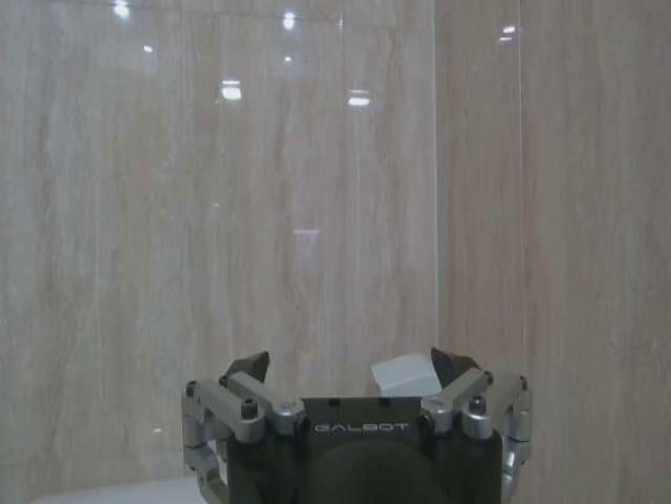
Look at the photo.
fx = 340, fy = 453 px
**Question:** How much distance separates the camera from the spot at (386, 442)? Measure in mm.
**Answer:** 119 mm or so.

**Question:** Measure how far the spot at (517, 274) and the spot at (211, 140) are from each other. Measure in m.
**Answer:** They're about 0.511 m apart.

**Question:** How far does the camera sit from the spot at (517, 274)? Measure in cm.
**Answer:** It's 41.8 cm away.

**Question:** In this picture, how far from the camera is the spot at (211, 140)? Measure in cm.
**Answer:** About 60.4 cm from the camera.

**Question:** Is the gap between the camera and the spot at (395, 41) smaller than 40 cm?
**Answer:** no

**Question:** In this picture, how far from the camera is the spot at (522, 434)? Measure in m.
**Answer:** 0.156 m.

